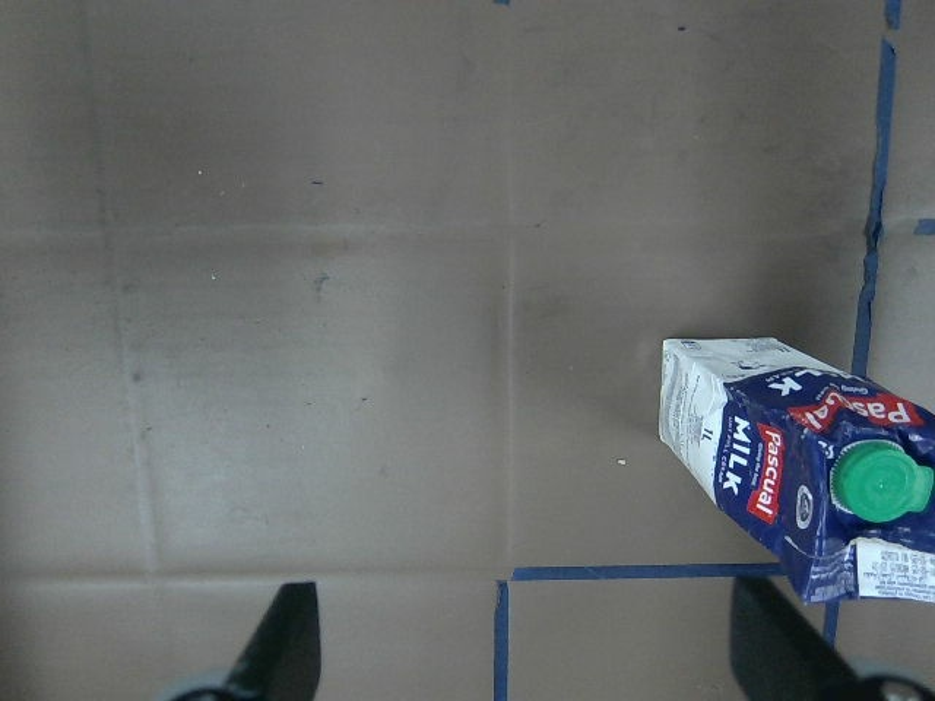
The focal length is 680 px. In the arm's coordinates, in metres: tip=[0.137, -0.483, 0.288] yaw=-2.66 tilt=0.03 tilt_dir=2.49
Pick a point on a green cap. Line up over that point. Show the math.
Green cap: pixel (878, 482)
Spot straight below the gripper: (485, 381)
Offset right in the picture ~ 0.147 m
Offset up in the picture ~ -0.009 m
Picture right, in the arm's axes = (cos(yaw), sin(yaw)) = (cos(-2.66), sin(-2.66)) = (-0.886, -0.463)
Picture up, in the arm's axes = (-sin(yaw), cos(yaw)) = (0.463, -0.886)
Move = offset right * picture right + offset up * picture up = 0.147 * (-0.886, -0.463) + (-0.009) * (0.463, -0.886) = (-0.134, -0.060) m
Target = tip + move = (0.137, -0.483) + (-0.134, -0.060) = (0.003, -0.543) m
Length of the move = sqrt((-0.134)**2 + (-0.060)**2) = 0.147 m
Lined up to begin with (within 0.02 m)? 0.147 >= 0.02, so no
